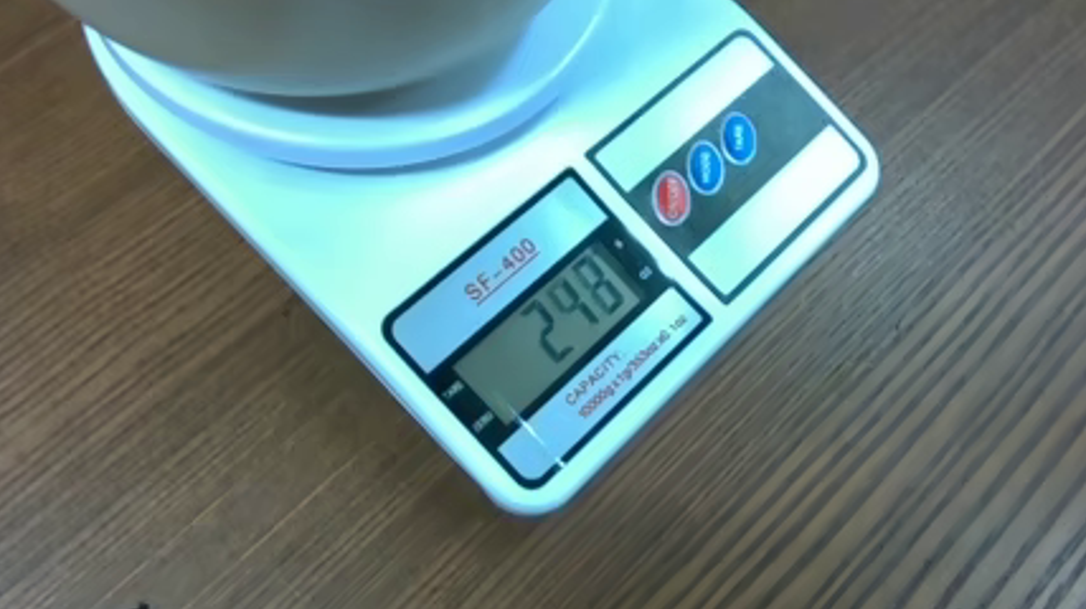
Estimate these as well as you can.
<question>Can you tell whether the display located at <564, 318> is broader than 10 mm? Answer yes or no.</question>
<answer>Yes</answer>
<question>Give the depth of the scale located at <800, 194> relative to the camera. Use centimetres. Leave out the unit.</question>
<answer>23.3</answer>
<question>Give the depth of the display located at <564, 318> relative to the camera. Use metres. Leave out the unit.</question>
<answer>0.210</answer>
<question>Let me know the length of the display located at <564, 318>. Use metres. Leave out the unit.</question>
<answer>0.051</answer>
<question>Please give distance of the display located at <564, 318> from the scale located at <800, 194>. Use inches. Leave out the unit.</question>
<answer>3.1</answer>
